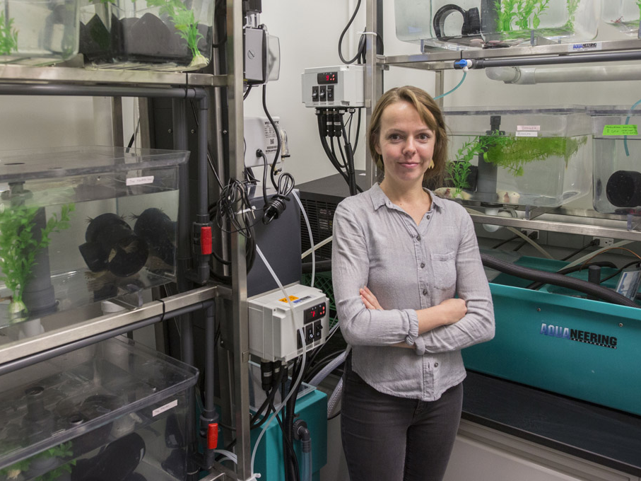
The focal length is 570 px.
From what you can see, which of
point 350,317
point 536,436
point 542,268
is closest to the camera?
point 350,317

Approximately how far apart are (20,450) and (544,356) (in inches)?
58.7

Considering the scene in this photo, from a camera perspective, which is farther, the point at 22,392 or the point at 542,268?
the point at 542,268

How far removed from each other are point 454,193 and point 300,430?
945 mm

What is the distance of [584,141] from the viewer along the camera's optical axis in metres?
1.80

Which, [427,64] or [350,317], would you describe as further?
[427,64]

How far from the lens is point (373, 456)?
1.45 meters

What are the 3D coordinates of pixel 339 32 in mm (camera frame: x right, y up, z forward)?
(98, 1072, 2956)

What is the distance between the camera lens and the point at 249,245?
1.62 m

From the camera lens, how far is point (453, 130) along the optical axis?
6.41ft

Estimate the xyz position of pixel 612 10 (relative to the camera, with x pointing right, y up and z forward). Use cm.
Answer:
(81, 64, 161)

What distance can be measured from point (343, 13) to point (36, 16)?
2.08 metres

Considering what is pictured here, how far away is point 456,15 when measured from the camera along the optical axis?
1.82 metres

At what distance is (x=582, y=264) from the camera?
2.02m

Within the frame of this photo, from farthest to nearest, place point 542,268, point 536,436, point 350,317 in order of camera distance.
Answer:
point 542,268, point 536,436, point 350,317

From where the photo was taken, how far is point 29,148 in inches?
67.1

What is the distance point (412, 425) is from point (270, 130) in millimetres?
967

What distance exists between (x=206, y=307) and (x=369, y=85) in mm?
965

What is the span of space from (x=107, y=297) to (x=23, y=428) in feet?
1.22

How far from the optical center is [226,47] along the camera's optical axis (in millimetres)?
1490

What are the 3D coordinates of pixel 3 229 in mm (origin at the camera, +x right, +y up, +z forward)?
(-639, 22, 1134)

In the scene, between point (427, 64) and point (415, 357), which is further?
point (427, 64)

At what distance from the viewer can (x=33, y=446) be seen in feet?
4.12
